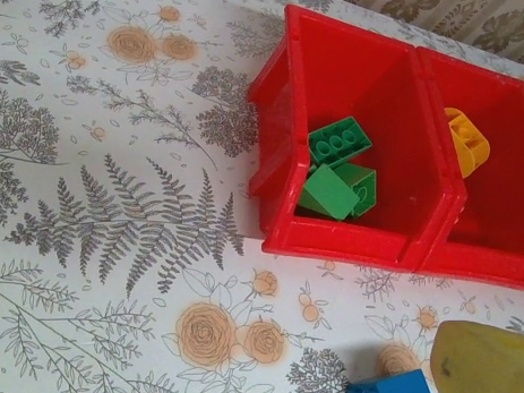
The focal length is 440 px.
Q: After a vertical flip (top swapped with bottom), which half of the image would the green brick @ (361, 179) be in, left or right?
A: right
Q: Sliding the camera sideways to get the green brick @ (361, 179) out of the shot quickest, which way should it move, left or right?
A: left
